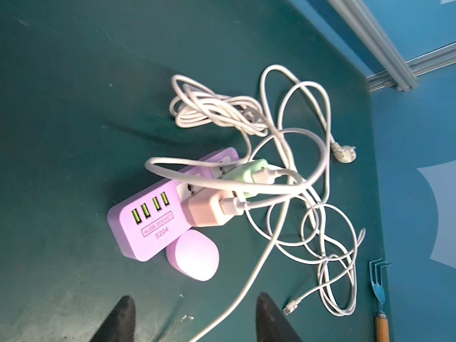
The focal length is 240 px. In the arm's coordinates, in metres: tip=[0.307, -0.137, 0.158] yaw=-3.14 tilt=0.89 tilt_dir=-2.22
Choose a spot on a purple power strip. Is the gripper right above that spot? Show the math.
Purple power strip: at (148, 220)
Where the gripper would land: (93, 253)
Offset right in the image ≈ 0.035 m
Offset up in the image ≈ 0.026 m
Image right, in the arm's axes = (cos(yaw), sin(yaw)) = (cos(-3.14), sin(-3.14)) = (-1.000, -0.002)
Image up, in the arm's axes = (-sin(yaw), cos(yaw)) = (0.002, -1.000)
Move = offset right · image right + offset up · image up = 0.035 · (-1.000, -0.002) + 0.026 · (0.002, -1.000) = (-0.035, -0.026) m
New position = tip + move = (0.307, -0.137) + (-0.035, -0.026) = (0.272, -0.163) m
Distance to move = √((-0.035)² + (-0.026)²) = 0.044 m
Lined up (within 0.02 m)? 0.044 ≥ 0.02, so no
